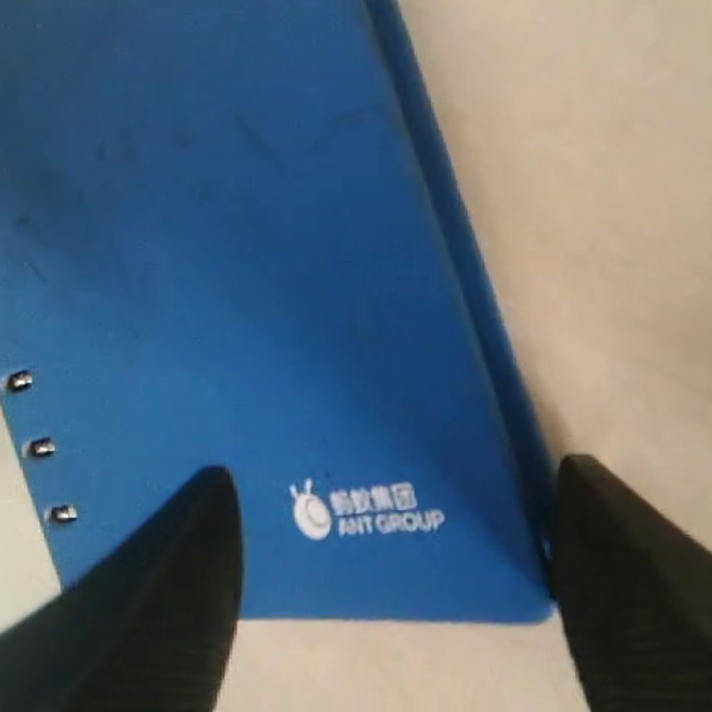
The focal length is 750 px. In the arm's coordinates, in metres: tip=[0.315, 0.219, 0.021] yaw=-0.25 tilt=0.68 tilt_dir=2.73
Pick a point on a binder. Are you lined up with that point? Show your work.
Binder: at (208, 287)
Going straight down, the gripper lands at: (417, 493)
Error right in the image: about -0.052 m
Error up in the image: about 0.028 m
Image right, in the arm's axes = (cos(yaw), sin(yaw)) = (cos(-0.25), sin(-0.25)) = (0.969, -0.247)
Image up, in the arm's axes = (-sin(yaw), cos(yaw)) = (0.247, 0.969)
Move = error right * image right + error up * image up = -0.052 * (0.969, -0.247) + 0.028 * (0.247, 0.969) = (-0.043, 0.040) m
Target = tip + move = (0.315, 0.219) + (-0.043, 0.040) = (0.272, 0.259) m
Length of the move = sqrt((-0.043)^2 + 0.040^2) = 0.059 m
Lined up (within 0.02 m)? 0.059 >= 0.02, so no
